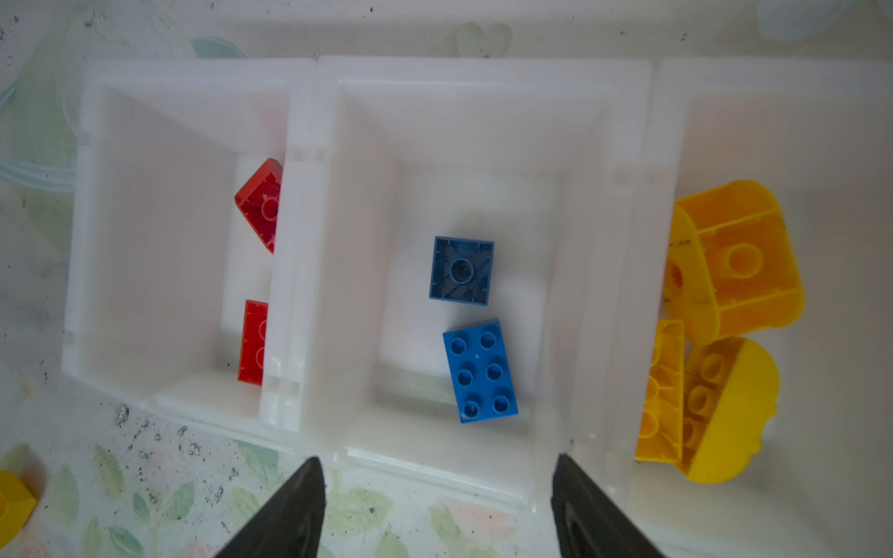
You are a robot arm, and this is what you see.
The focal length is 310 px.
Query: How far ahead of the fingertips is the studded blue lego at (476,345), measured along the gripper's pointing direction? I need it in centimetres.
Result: 7.6 cm from the fingertips.
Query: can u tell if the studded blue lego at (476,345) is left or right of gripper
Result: Should be right.
